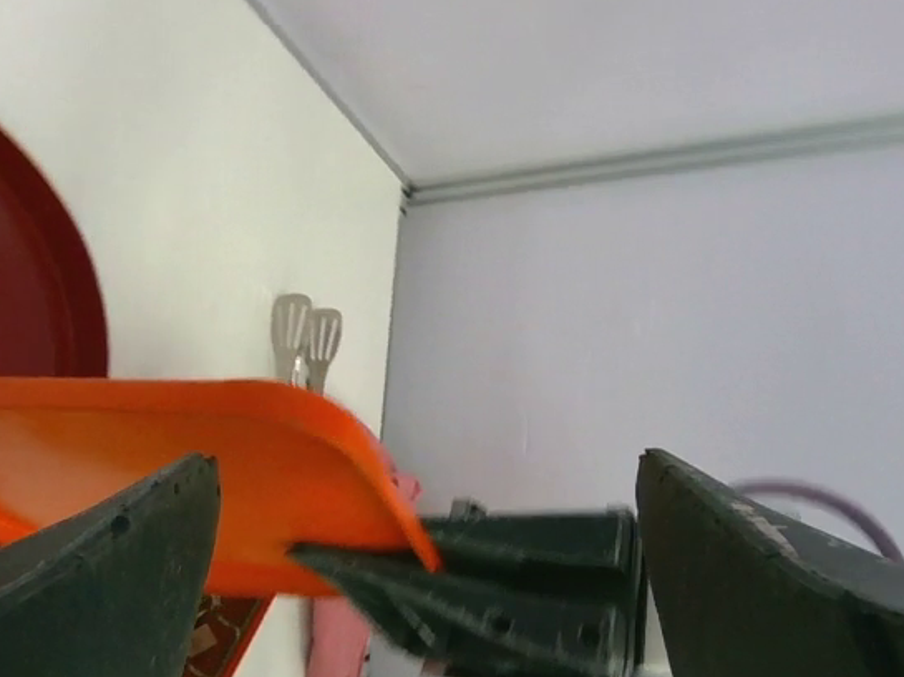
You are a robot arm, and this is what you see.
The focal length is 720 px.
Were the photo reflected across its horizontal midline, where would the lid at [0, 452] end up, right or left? left
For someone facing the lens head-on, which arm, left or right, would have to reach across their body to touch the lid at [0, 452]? left
